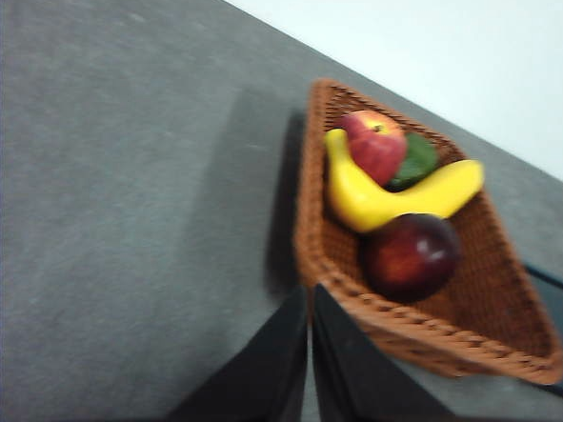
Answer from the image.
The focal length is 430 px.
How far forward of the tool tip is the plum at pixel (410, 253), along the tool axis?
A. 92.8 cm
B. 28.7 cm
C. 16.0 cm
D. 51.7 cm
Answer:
C.
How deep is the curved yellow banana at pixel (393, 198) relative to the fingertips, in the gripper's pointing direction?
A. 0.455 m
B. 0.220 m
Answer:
B.
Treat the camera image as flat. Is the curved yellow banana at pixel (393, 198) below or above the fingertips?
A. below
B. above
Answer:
B.
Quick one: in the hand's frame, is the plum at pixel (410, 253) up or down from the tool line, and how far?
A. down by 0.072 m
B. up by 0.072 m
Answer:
A.
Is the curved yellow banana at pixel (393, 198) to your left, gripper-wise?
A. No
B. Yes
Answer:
A.
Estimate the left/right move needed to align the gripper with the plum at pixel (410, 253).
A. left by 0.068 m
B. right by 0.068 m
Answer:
B.
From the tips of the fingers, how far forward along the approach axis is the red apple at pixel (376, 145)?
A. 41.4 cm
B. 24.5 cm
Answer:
B.
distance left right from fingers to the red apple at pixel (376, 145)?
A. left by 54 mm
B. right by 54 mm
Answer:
B.
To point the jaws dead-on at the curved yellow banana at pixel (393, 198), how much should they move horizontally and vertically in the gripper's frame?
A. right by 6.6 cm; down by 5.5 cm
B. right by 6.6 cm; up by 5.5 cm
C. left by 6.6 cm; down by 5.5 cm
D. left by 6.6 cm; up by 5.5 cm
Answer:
A.
